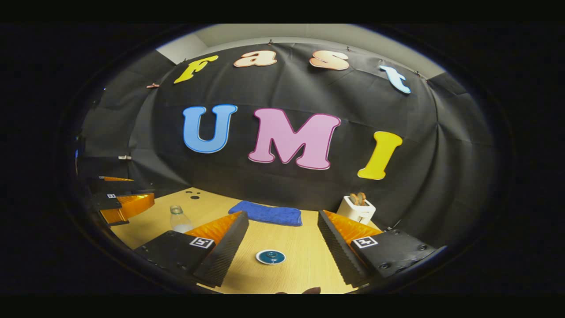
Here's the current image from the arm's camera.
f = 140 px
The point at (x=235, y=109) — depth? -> ~49.5 cm.
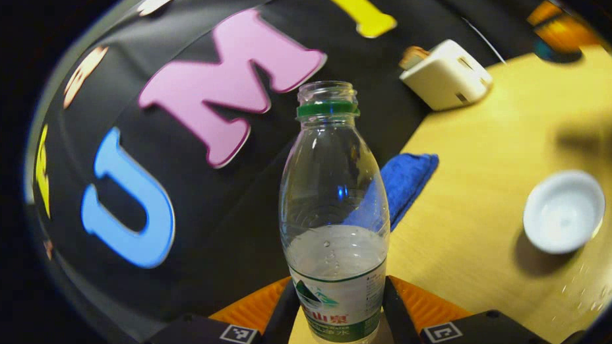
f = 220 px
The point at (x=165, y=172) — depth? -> ~38.6 cm.
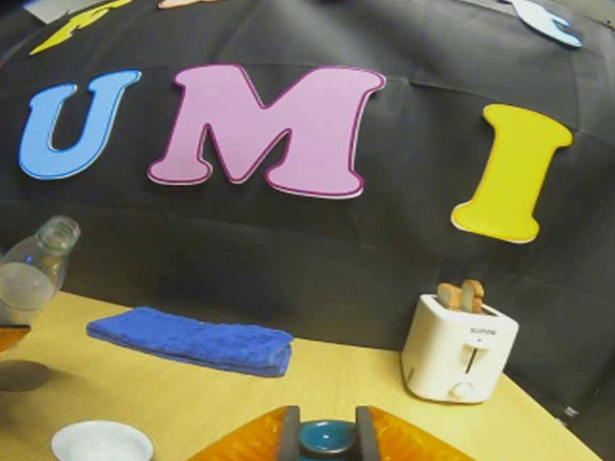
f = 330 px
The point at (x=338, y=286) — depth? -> ~56.0 cm.
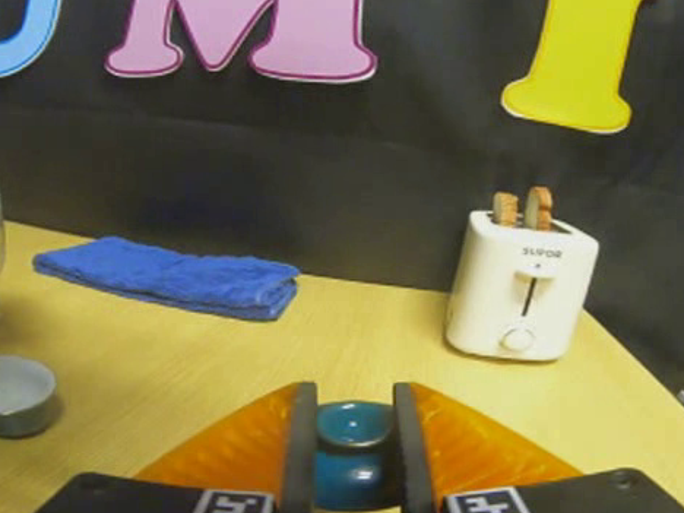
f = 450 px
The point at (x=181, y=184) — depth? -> ~58.9 cm.
